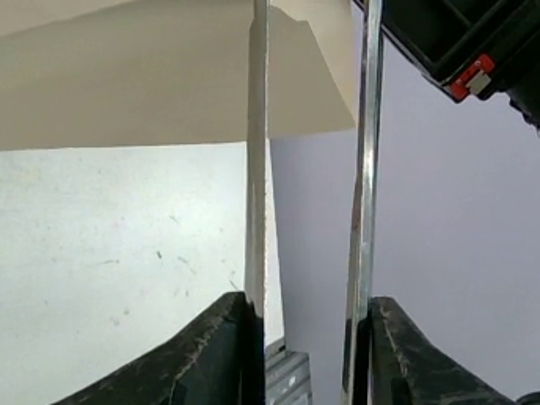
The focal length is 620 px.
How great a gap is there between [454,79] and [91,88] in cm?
14.1

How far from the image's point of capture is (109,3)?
163mm

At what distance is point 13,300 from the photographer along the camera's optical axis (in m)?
0.475

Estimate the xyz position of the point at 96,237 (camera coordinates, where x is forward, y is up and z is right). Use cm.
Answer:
(55.8, -3.2, -15.1)

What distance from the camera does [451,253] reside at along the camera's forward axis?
2.729ft

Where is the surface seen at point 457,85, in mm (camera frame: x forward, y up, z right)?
(253, 49, 78)

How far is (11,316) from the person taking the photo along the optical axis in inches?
18.68

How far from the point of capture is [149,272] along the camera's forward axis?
0.620 m

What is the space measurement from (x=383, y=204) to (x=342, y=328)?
0.198m

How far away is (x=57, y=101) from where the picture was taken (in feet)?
0.726

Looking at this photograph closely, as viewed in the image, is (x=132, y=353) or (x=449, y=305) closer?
(x=132, y=353)

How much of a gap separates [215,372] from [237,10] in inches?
4.18

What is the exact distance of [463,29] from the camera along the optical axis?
24.7 cm

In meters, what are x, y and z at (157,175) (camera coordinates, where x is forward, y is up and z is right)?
(0.642, 0.027, -0.112)

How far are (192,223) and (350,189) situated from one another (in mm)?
280

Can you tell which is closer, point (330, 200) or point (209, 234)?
point (209, 234)

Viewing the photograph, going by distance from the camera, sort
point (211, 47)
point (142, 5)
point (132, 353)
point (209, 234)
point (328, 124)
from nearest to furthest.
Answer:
1. point (142, 5)
2. point (211, 47)
3. point (328, 124)
4. point (132, 353)
5. point (209, 234)

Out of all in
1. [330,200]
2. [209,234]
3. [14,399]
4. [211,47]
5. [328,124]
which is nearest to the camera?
[211,47]

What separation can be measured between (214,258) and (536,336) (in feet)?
1.454

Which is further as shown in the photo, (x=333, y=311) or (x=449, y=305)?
(x=333, y=311)

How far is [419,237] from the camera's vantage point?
0.848 meters

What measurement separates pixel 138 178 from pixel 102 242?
0.265ft

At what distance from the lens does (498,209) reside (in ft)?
2.629
